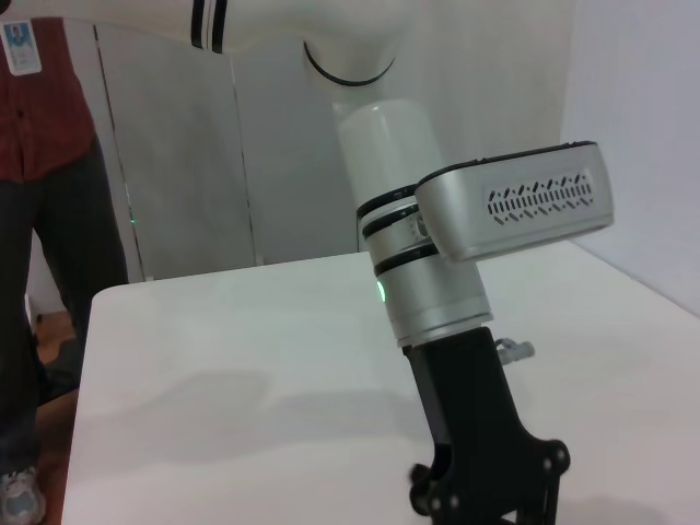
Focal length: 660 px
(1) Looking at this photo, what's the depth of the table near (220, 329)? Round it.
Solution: roughly 65 centimeters
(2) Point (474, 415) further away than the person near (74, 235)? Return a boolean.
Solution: false
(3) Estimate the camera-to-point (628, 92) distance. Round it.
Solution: roughly 72 centimeters
